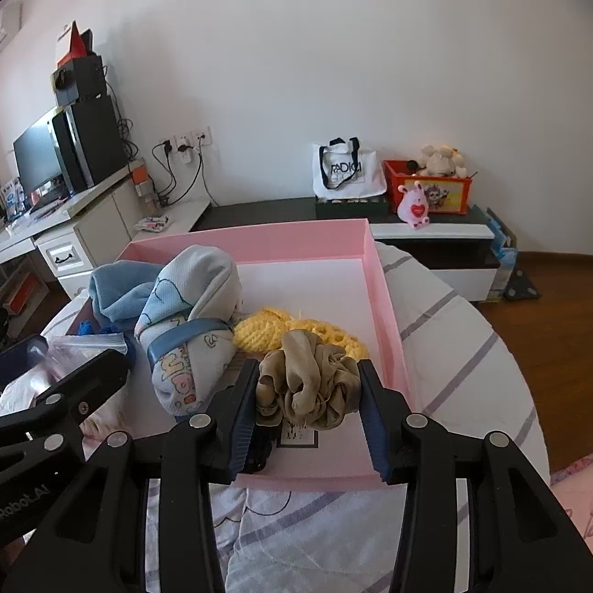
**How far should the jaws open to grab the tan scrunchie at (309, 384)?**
3.8 cm.

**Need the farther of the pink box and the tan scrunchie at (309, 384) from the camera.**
The pink box.

